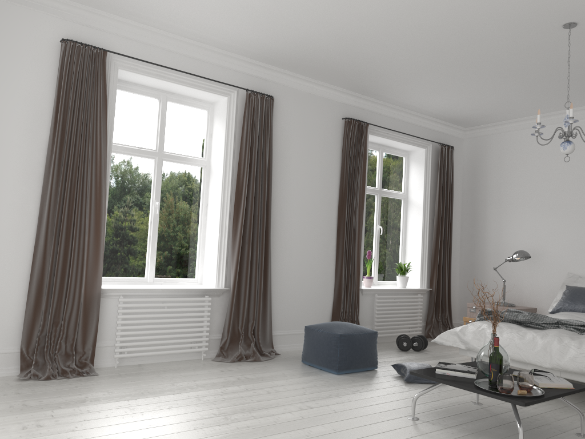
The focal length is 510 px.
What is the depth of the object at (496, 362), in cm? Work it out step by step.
Opposite edges: (497, 336), (495, 388)
Actual span: about 31.9 cm
Span in the image = sqrt((497 - 495)^2 + (388 - 336)^2) = 52 px
Distance = focal length * actual span / span in the image = 510 * 31.9 / 52 = 312.9 cm
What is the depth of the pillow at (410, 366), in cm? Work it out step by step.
Opposite edges: (391, 365), (431, 366)
Actual span: about 35.3 cm
Span in the image = sqrt((431 - 391)^2 + (366 - 365)^2) = 40 px
Distance = focal length * actual span / span in the image = 510 * 35.3 / 40 = 450.1 cm
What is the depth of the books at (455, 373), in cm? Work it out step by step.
Opposite edges: (435, 371), (476, 375)
Actual span: about 28.4 cm
Span in the image = sqrt((476 - 435)^2 + (375 - 371)^2) = 41 px
Distance = focal length * actual span / span in the image = 510 * 28.4 / 41 = 353.3 cm
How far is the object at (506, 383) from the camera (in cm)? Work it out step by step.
Opposite edges: (505, 373), (505, 393)
Actual span: about 12.0 cm
Span in the image = 393 - 373 = 20 px
Distance = focal length * actual span / span in the image = 510 * 12.0 / 20 = 306.0 cm
